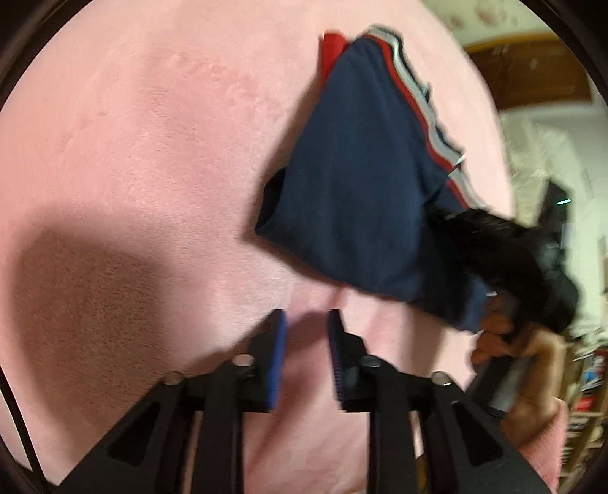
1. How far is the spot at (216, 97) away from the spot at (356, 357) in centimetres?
13.6 cm
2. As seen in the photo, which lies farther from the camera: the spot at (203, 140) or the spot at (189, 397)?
the spot at (203, 140)
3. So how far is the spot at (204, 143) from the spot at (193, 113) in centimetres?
1.9 cm
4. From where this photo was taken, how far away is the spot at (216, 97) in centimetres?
9.6 cm
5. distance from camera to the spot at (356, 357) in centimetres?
7.8 cm
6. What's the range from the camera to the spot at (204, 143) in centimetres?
9.6 cm
